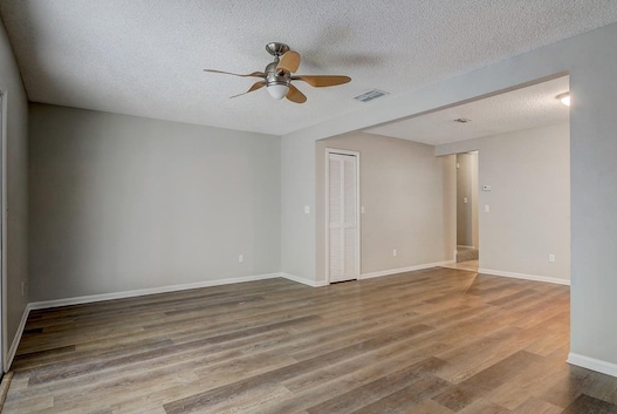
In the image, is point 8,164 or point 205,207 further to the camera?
point 205,207

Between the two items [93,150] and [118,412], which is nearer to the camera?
[118,412]

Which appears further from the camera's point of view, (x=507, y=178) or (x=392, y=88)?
(x=507, y=178)

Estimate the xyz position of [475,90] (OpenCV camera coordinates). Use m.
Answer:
(1.58, -1.09, 3.20)

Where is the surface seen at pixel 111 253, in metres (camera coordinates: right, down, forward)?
(-2.67, 0.63, 4.86)

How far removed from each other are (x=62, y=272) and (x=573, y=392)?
5.39 metres

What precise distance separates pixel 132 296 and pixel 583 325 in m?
5.12

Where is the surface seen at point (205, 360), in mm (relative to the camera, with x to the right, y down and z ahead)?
(-820, 1227, 2846)

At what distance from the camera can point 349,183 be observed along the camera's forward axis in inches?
233

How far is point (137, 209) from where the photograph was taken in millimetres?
5044

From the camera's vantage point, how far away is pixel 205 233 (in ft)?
18.2

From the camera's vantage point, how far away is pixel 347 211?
5.88 m

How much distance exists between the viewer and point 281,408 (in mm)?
2123

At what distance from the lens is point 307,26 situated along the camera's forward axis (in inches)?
98.6

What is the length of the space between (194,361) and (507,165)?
5799 mm

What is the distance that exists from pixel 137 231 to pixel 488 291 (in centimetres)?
510

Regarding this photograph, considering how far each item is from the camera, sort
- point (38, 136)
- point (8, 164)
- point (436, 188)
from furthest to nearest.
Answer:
1. point (436, 188)
2. point (38, 136)
3. point (8, 164)

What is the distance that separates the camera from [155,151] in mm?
5176

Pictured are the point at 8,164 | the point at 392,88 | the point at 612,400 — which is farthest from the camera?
the point at 392,88

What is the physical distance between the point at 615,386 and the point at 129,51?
4.39 m

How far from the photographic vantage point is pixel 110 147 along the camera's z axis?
4.89 meters

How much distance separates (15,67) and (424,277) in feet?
19.6

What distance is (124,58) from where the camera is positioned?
3084 mm
